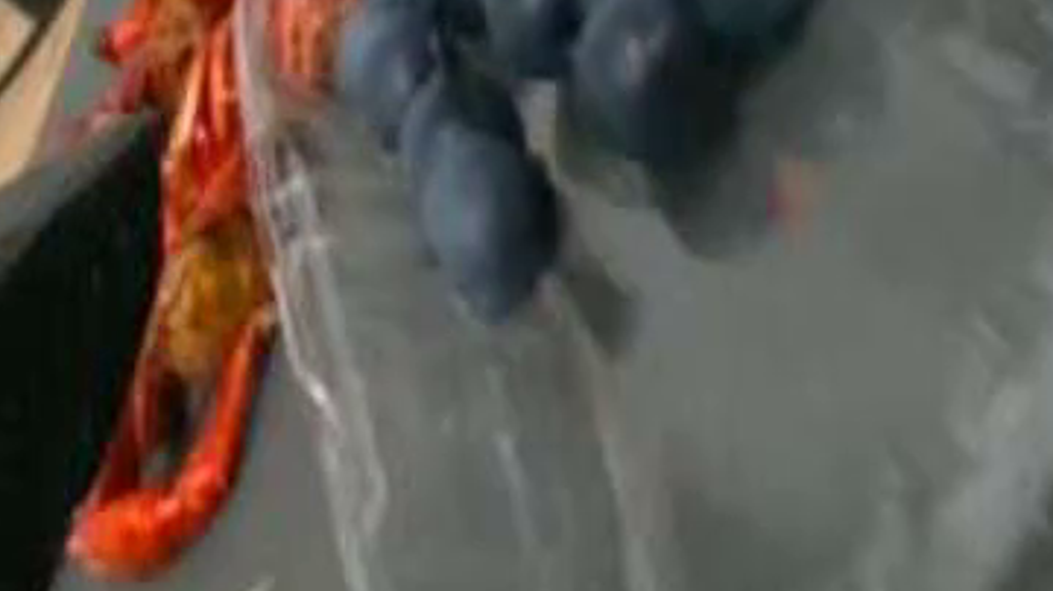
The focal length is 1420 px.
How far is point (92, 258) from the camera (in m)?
0.108
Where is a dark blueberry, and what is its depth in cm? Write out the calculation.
Location: (484, 188)
Opposite edges: (432, 244), (552, 184)
Size in the image = √((552 - 432)² + (244 - 184)²) = 134 px
Real size ≈ 2.1 cm
Depth = focal length × real size / size in the image = 1420 × 2.1 / 134 = 22.3 cm
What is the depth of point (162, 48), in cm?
38.5
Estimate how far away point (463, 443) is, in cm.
23.7
